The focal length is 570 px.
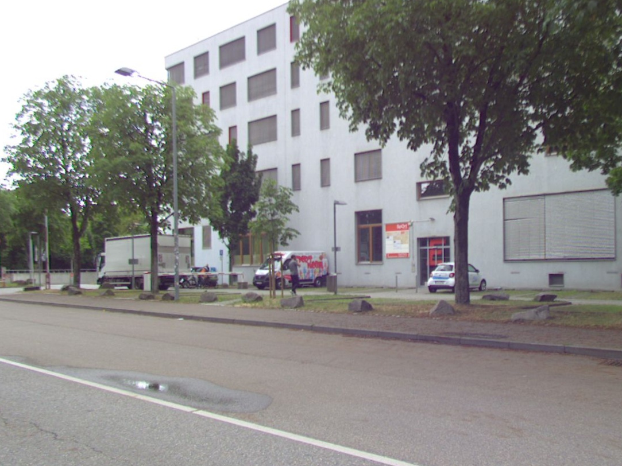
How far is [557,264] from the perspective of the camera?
28.5 metres

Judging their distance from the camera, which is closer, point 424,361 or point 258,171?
point 424,361

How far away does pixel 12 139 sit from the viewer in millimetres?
31989

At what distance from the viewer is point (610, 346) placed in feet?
28.9

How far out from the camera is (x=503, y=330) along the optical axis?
11.4m

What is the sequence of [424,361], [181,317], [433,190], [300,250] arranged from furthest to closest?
1. [300,250]
2. [433,190]
3. [181,317]
4. [424,361]

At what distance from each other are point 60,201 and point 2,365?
25148 millimetres

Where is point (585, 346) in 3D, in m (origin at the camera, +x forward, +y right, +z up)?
(8.94, 4.48, -1.79)

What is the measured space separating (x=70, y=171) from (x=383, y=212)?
715 inches

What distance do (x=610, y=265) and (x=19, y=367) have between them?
25761 millimetres

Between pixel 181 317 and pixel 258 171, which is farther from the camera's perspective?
pixel 258 171

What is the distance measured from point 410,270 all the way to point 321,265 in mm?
6813

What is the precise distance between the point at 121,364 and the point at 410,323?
21.9 feet

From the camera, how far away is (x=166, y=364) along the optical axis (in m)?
9.47

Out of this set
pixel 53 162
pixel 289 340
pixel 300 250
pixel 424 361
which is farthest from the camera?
pixel 300 250

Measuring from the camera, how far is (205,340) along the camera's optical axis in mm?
12194

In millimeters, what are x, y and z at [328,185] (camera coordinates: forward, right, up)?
(40183, 1251, 3167)

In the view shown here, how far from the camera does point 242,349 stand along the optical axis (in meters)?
10.9

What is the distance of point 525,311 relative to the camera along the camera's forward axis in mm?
13627

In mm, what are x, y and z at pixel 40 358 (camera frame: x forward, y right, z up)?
(10469, -4776, -2175)

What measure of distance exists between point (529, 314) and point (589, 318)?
4.14 feet

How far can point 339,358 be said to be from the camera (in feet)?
31.0

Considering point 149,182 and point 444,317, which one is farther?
point 149,182
